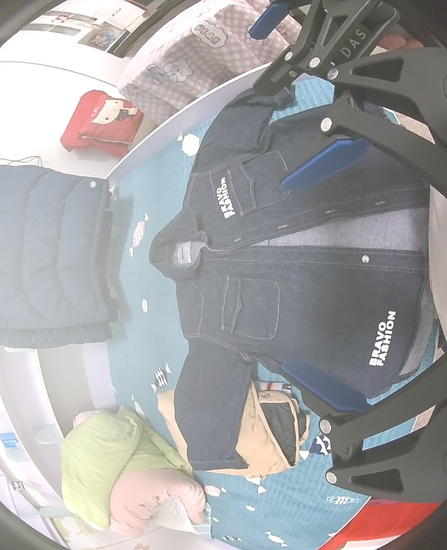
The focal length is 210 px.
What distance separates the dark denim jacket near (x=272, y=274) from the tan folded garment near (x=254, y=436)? Estimated: 322 mm.
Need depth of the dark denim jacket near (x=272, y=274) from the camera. Close to 408 mm.
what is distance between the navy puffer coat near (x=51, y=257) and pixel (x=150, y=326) Close to 411 mm.
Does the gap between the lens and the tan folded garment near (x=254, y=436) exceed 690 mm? no
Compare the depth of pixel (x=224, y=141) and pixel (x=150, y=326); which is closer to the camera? Pixel (x=224, y=141), it seems.
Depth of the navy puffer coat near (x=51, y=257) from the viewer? About 512 mm.
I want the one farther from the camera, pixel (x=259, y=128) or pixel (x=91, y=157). Pixel (x=91, y=157) is the more distant one.
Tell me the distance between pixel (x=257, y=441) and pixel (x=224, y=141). They're about 668 mm apart.
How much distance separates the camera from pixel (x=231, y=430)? 317 mm, roughly.
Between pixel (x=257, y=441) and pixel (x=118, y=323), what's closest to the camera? Pixel (x=257, y=441) is nearer.
